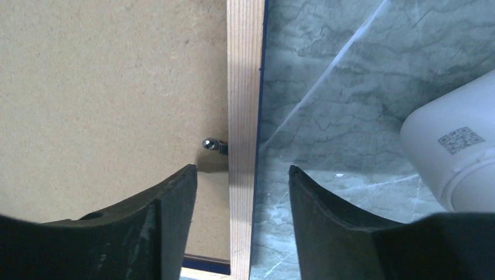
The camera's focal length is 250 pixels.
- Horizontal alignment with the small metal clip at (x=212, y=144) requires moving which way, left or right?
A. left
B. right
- A.
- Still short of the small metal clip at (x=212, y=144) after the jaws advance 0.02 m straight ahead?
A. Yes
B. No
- B.
